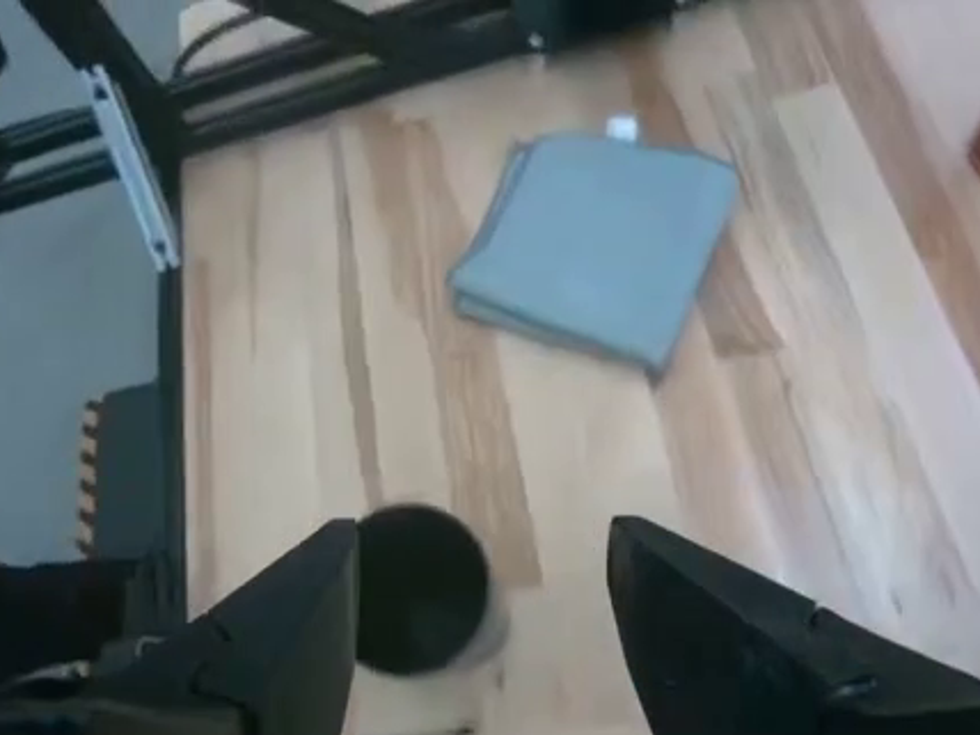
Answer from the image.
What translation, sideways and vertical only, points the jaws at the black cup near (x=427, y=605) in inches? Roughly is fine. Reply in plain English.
To face the black cup near (x=427, y=605) head-on, the hand should translate 0 in to the left and 5 in down.

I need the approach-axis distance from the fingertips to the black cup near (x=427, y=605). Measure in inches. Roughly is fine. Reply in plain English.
Along the tool axis, the black cup near (x=427, y=605) sits beyond the tool tip by 7 in.

